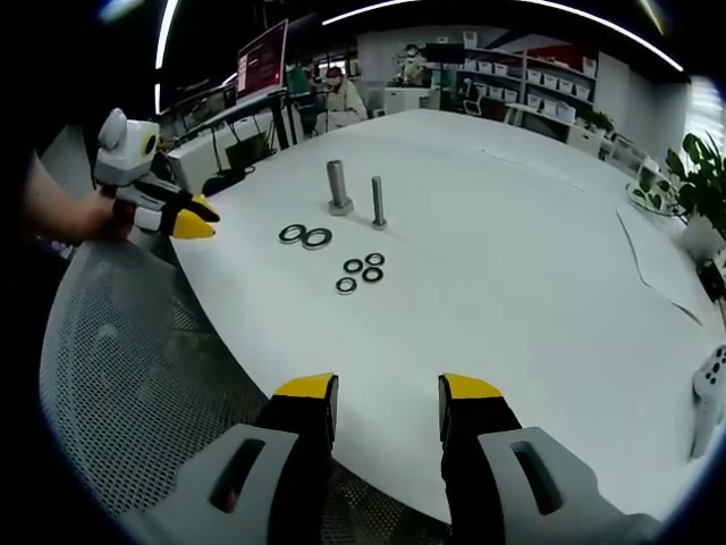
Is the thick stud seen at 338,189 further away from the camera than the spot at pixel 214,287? Yes
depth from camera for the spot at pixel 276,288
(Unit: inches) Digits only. 8.6
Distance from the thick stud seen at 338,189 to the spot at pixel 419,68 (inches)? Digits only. 171.7
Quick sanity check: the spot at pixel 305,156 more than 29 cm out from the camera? Yes
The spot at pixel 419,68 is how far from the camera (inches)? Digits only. 116.2
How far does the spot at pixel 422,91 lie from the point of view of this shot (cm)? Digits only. 277.0
